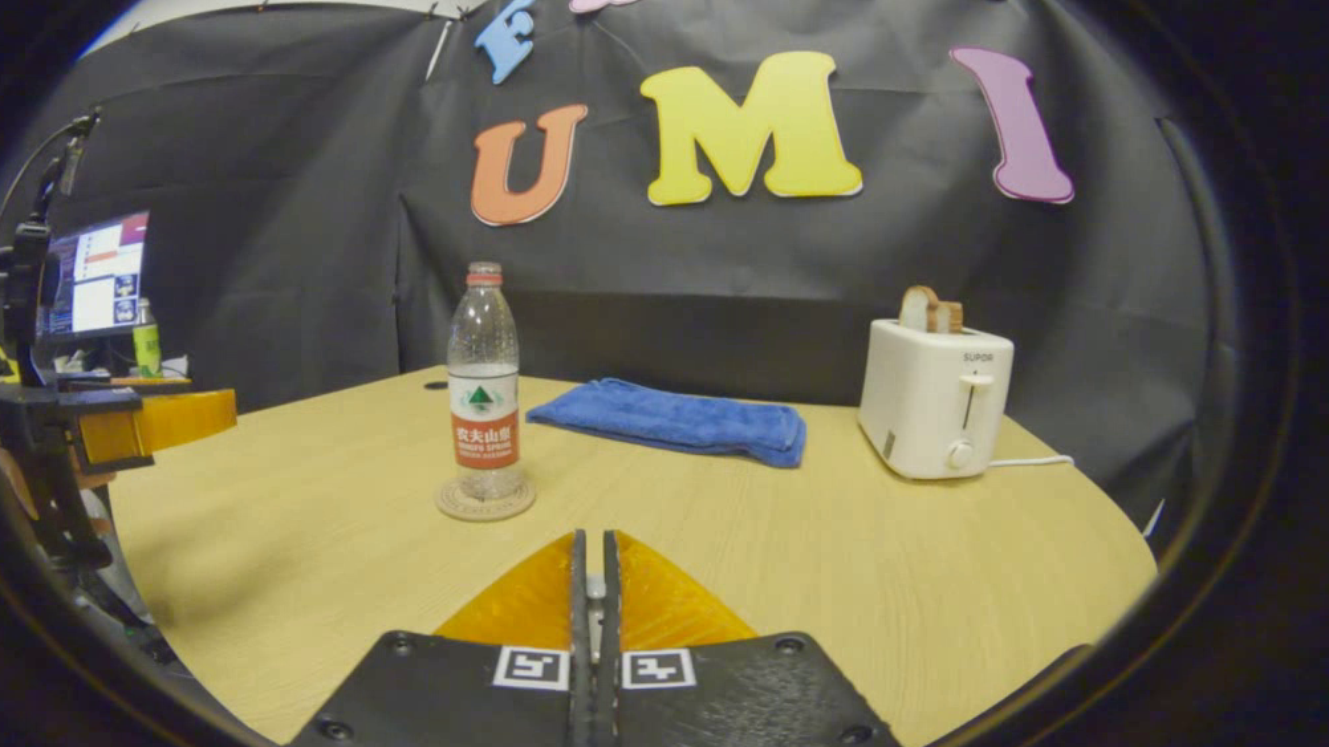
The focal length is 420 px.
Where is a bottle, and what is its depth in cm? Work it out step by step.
Location: (483, 357)
Opposite edges: (449, 382), (517, 379)
Size in pixels = √((517 − 449)² + (382 − 379)²) = 68 px
Actual size ≈ 5.6 cm
Depth = focal length × actual size / size in pixels = 420 × 5.6 / 68 = 34.6 cm
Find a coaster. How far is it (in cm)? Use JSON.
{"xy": [476, 510], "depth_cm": 31.9}
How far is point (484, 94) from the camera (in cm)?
85.0
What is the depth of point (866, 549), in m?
0.236
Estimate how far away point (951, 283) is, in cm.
42.4
